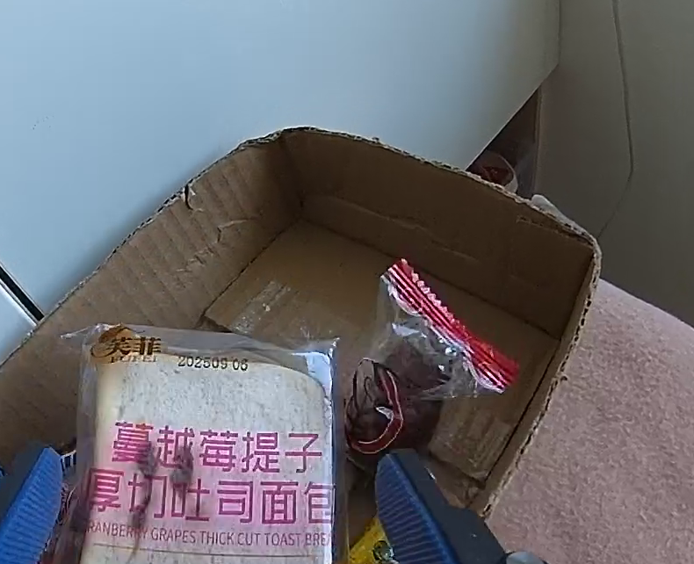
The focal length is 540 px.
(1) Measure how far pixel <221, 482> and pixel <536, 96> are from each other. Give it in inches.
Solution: 25.6 inches
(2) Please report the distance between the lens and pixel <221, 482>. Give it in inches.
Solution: 5.8 inches
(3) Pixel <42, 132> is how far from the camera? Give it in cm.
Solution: 18.2 centimetres
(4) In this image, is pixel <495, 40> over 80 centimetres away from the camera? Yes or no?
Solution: no
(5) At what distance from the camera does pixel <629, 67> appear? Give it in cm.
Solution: 51.8 centimetres
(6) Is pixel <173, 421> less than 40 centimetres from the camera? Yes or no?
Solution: yes
